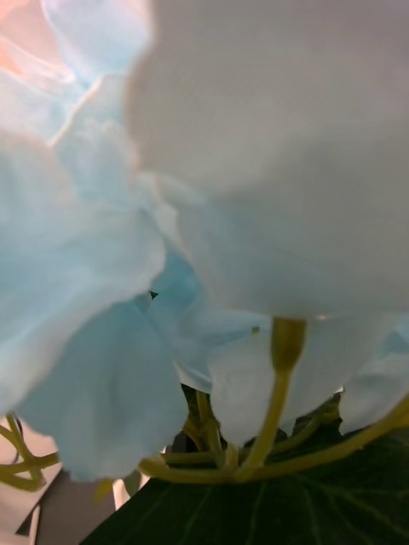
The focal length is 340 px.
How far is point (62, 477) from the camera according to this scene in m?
2.61

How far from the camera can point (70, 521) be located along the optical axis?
2.16 meters

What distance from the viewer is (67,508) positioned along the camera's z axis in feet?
7.49

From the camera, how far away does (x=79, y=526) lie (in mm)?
2038

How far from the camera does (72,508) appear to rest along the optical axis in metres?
2.23

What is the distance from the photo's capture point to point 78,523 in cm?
207.1
